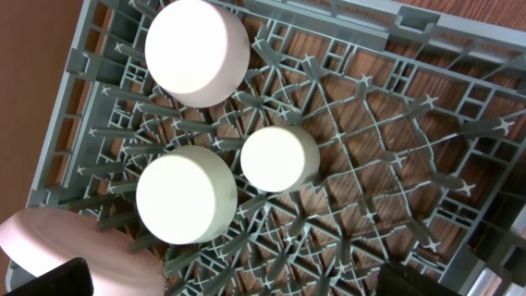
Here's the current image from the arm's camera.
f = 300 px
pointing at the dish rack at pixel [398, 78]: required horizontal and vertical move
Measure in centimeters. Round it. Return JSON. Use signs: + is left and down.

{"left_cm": -17, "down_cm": -2}

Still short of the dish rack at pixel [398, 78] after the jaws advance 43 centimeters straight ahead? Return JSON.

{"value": false}

